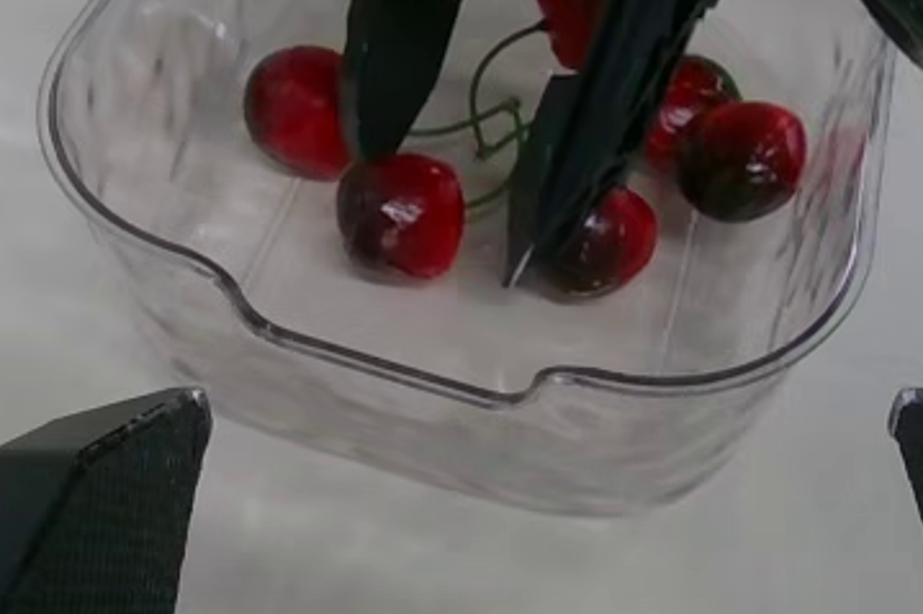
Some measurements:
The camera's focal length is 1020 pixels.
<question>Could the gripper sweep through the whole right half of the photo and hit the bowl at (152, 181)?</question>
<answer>no</answer>
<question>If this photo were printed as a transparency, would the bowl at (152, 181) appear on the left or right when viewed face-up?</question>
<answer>left</answer>
